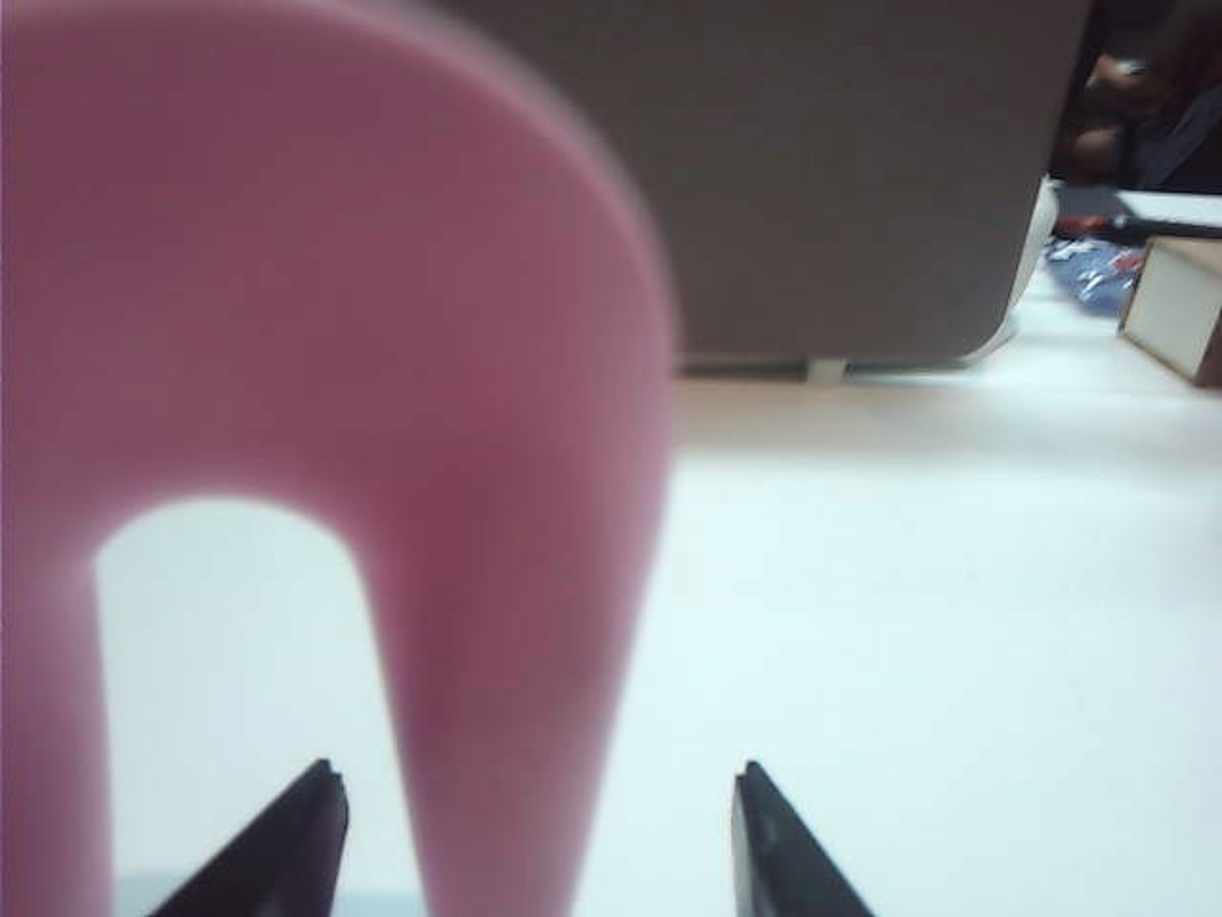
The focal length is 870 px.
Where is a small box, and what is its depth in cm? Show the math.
Position in the image: (1173, 316)
Edges: (1171, 239), (1171, 367)
Size in pixels = 367 - 239 = 128 px
True size ≈ 9.3 cm
Distance from the camera = focal length · true size / size in pixels = 870 · 9.3 / 128 = 63.2 cm
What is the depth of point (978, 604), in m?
0.36
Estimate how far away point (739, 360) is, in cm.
56.2
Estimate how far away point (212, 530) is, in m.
0.38
